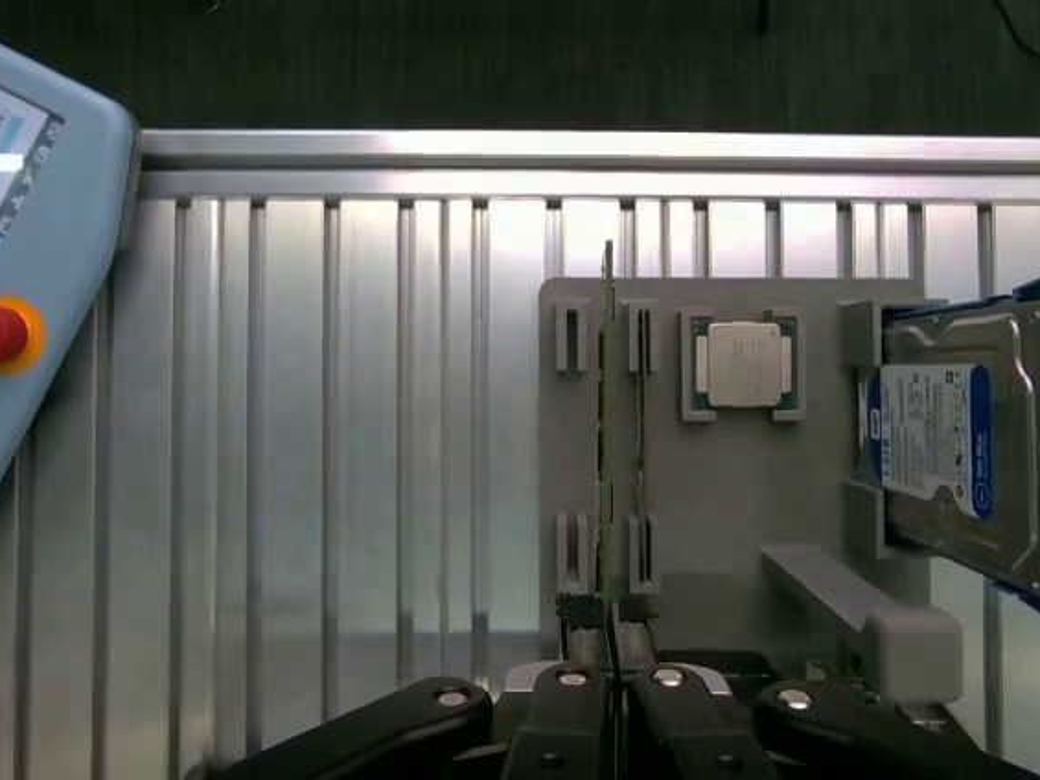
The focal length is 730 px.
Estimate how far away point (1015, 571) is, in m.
0.255
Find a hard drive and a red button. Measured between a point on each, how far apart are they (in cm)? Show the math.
Hard drive: at (985, 453), depth: about 27.2 cm
Red button: at (11, 346), depth: about 33.3 cm
Offset in the image plane: about 41.8 cm
Depth offset = 33.3 - 27.2 = 6.1 cm
Total distance = sqrt(offset in the image plane^2 + depth offset^2) = sqrt(41.8^2 + 6.1^2) = 42.2 cm
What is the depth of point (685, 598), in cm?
37.9
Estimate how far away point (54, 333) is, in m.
0.346
